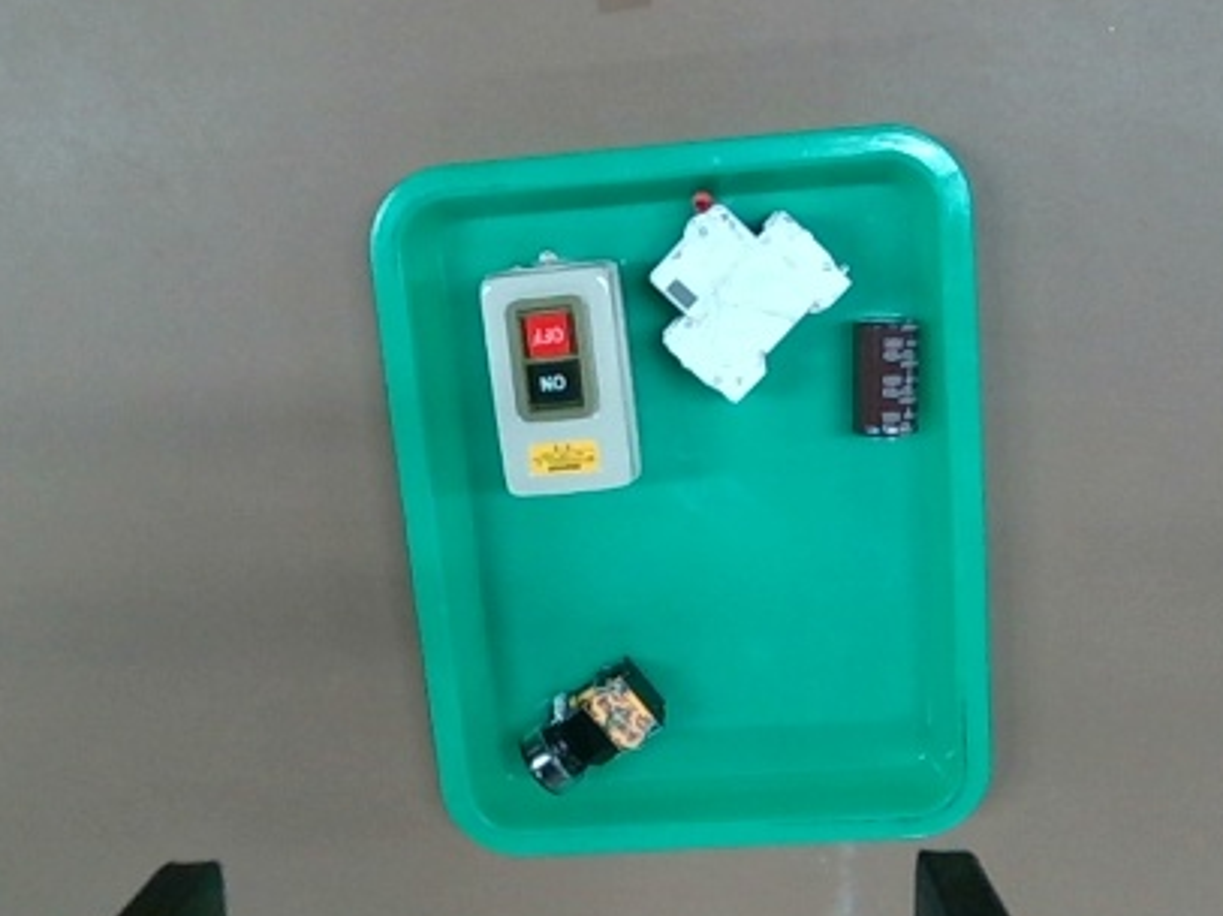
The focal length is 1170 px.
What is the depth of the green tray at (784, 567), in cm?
55.2
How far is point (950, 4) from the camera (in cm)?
50.8
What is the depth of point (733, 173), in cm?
51.1
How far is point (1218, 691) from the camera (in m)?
0.564
